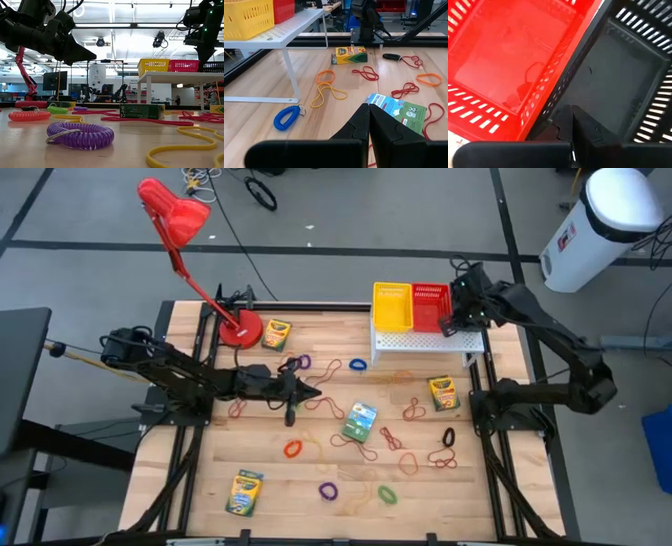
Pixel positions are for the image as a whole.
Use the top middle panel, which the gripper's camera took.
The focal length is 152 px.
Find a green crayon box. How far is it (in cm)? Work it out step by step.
Position in the image: (401, 109)
Opposite edges: (376, 93), (424, 121)
Size in the image = √((424 − 376)² + (121 − 93)²) = 56 px
True size ≈ 10.0 cm
Depth = focal length × true size / size in the image = 152 × 10.0 / 56 = 27.1 cm
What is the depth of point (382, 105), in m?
0.274
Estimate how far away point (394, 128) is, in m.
0.068
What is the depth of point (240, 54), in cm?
240.0
